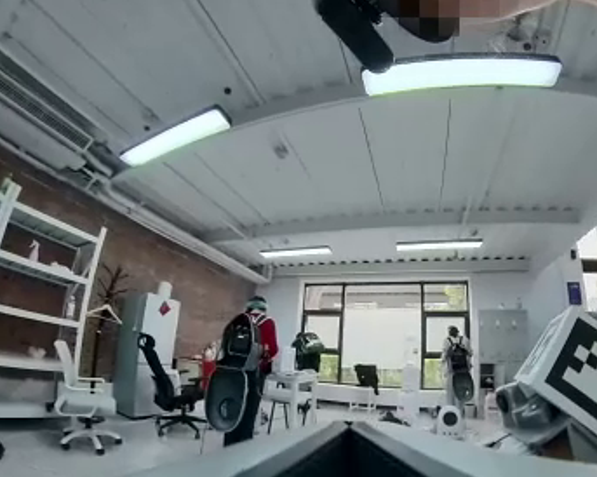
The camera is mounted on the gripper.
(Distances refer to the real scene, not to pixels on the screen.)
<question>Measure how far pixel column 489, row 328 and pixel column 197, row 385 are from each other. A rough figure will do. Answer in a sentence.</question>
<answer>Between pixel column 489, row 328 and pixel column 197, row 385, the distance is 14 ft.</answer>
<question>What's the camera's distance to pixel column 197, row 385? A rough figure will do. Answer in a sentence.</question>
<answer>By my estimate, pixel column 197, row 385 is 9 ft from the camera.</answer>
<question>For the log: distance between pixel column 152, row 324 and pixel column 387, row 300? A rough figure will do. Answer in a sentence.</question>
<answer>Between pixel column 152, row 324 and pixel column 387, row 300, the distance is 13 ft.</answer>
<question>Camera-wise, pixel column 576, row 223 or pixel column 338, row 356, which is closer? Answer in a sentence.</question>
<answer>Of the two, pixel column 576, row 223 and pixel column 338, row 356, the one nearest the camera is pixel column 576, row 223.</answer>
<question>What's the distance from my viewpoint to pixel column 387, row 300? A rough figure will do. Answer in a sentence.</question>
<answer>The distance from the camera to pixel column 387, row 300 is 16 ft.</answer>
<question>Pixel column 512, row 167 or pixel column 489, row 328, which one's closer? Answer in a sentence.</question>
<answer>Between pixel column 489, row 328 and pixel column 512, row 167, the lens is nearest to pixel column 512, row 167.</answer>
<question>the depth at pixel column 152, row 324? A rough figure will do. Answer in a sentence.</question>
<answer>Looking through the camera, pixel column 152, row 324 is about 10 ft away.</answer>
